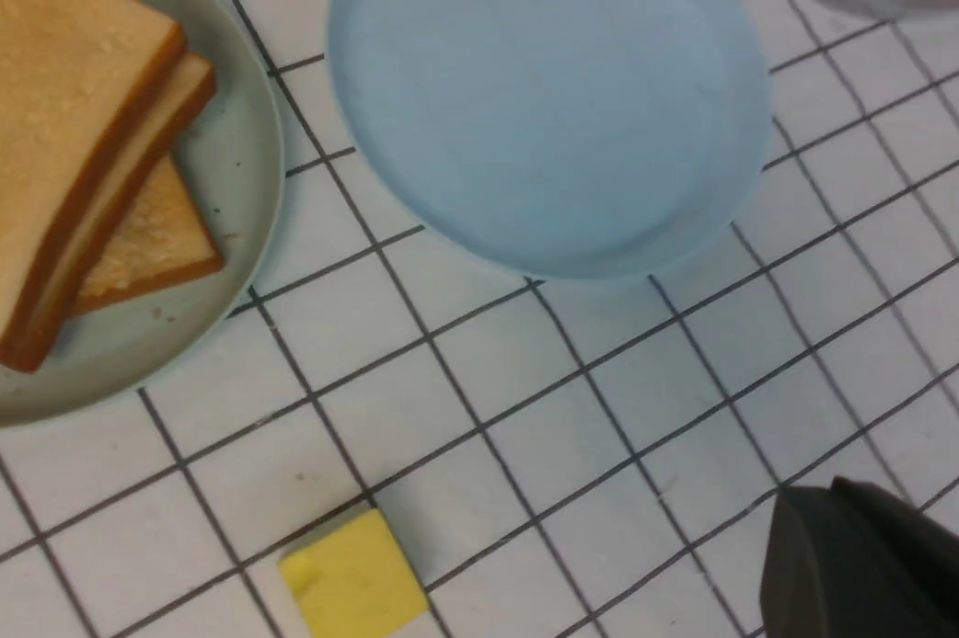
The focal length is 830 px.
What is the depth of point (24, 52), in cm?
24.6
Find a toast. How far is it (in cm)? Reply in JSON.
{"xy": [12, 156], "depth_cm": 23.9}
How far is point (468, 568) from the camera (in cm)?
29.7
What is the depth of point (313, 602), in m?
0.251
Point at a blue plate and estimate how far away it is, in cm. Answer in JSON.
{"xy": [546, 129], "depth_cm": 34.8}
